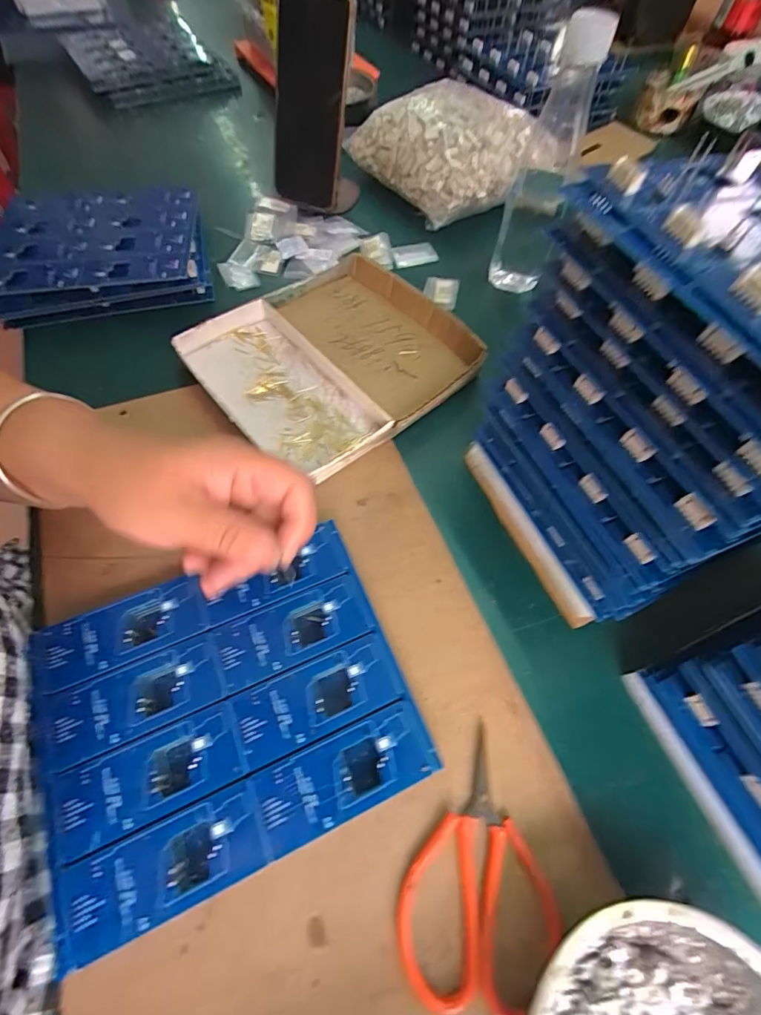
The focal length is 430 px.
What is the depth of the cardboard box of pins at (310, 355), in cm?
39.1
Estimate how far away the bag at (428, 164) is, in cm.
52.2
